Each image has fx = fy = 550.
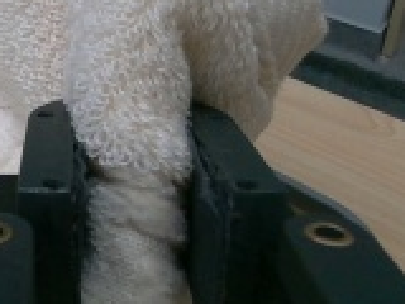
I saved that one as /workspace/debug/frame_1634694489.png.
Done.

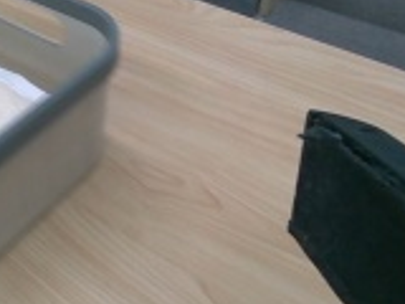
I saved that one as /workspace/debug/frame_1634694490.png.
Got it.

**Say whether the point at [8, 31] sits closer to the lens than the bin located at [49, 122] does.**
no

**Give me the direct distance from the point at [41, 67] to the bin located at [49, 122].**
roughly 3.8 in

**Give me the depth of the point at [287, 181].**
roughly 13.3 in

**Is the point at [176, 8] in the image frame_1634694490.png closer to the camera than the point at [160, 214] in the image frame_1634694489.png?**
no

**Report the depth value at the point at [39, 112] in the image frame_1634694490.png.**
roughly 9.2 in

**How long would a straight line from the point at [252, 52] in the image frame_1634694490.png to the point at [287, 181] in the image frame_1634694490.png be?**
roughly 5.0 in

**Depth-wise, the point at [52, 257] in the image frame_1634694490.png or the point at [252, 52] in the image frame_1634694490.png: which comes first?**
the point at [52, 257] in the image frame_1634694490.png

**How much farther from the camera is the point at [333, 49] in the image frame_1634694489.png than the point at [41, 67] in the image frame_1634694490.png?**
45.4 in

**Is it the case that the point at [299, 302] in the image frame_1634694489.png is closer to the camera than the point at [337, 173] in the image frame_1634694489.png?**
yes

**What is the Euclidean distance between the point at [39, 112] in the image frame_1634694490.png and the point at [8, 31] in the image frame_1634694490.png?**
roughly 4.9 in

